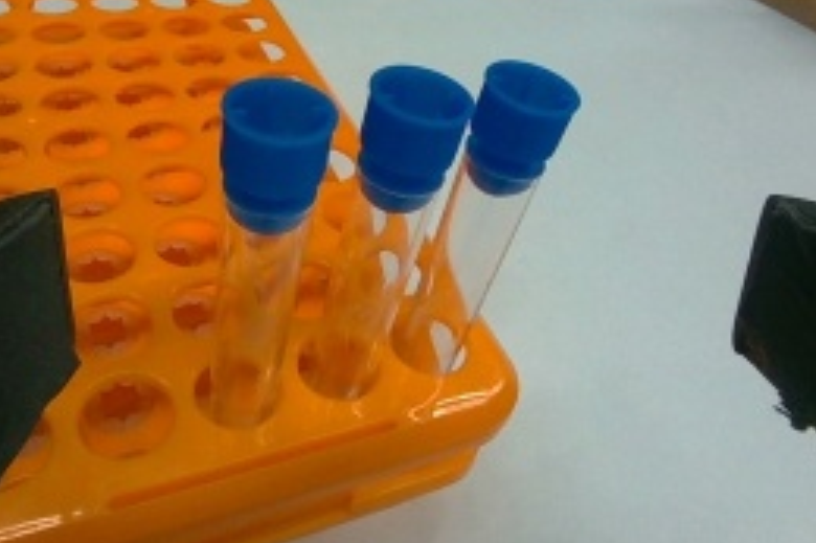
[request] Okay, so there's the orange rack at (92, 48). Is the blue cap at (280, 117) closer to the camera than that, or farther?
[reply] closer
[request] In relation to the blue cap at (280, 117), is the orange rack at (92, 48) right or left in the image?
[reply] left
[request] would the orange rack at (92, 48) travel farther from the camera or closer to it on its way to the blue-capped tube at (531, 98)?
[reply] closer
[request] Quick one: in the image, is the blue-capped tube at (531, 98) right of the orange rack at (92, 48) or left of it?
[reply] right
[request] Hey, can you tell me if the blue cap at (280, 117) is wider than 29 millimetres? True or false?
[reply] False
